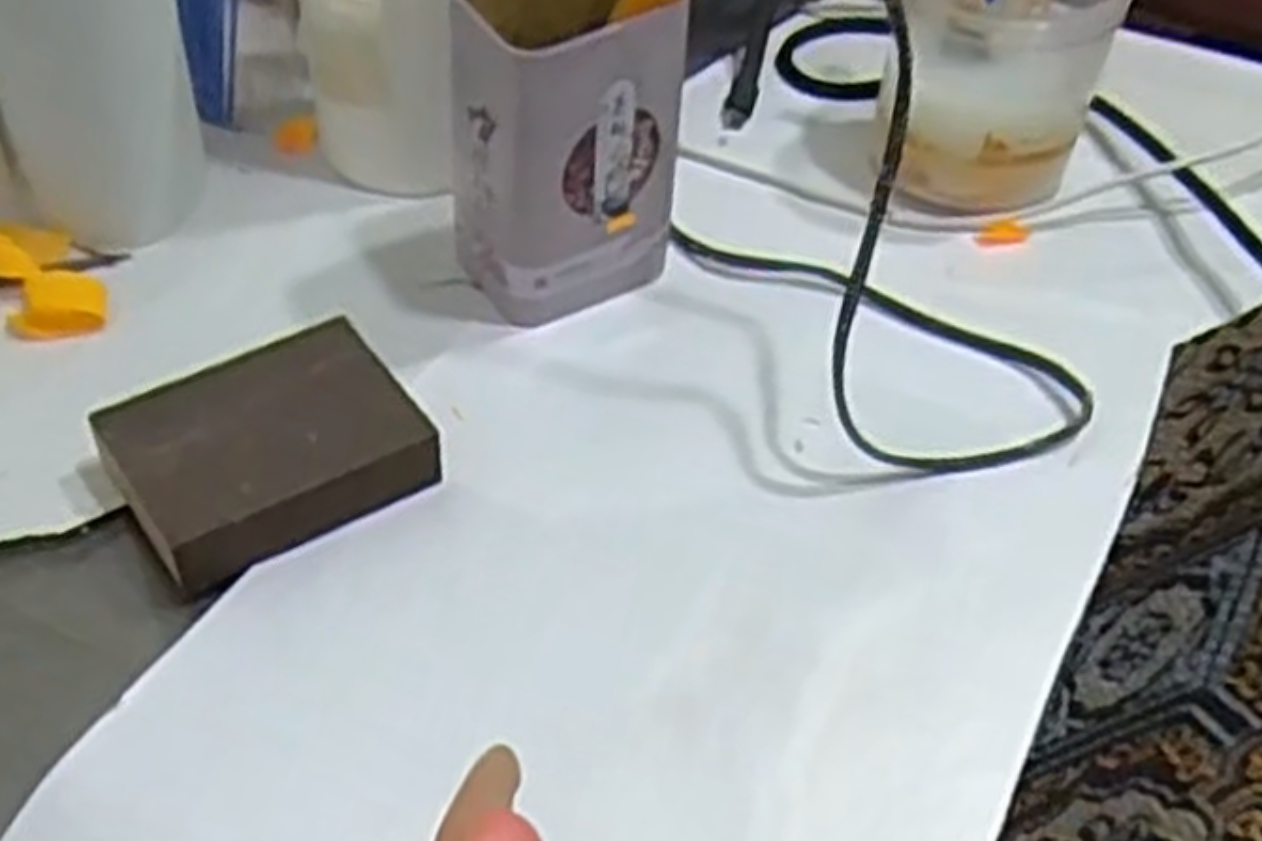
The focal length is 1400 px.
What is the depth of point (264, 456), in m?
0.464
